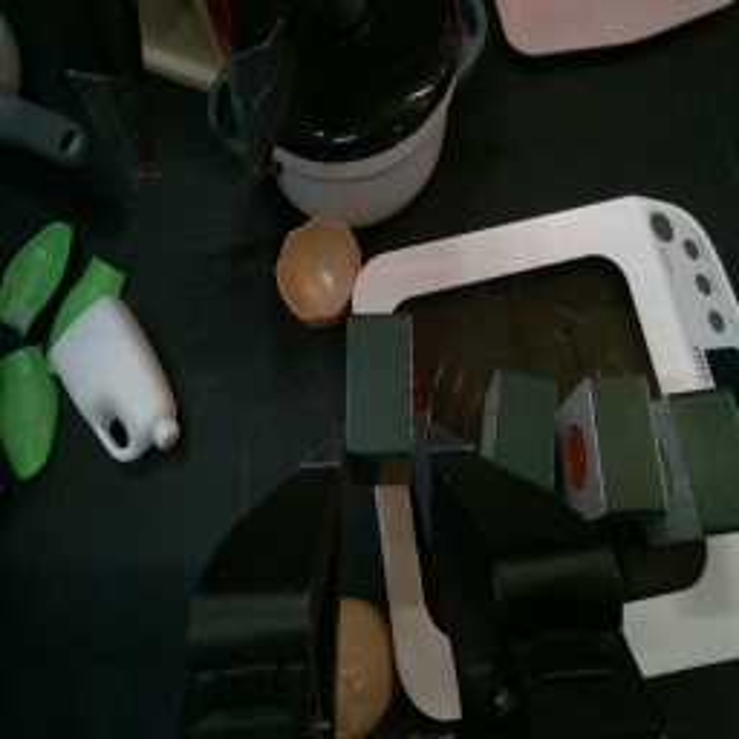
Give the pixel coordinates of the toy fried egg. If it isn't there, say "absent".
absent
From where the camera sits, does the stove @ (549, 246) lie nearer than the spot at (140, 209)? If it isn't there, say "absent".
yes
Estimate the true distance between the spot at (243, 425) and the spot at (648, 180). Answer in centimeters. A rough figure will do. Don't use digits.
twenty-six centimetres
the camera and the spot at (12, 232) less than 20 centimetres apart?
no
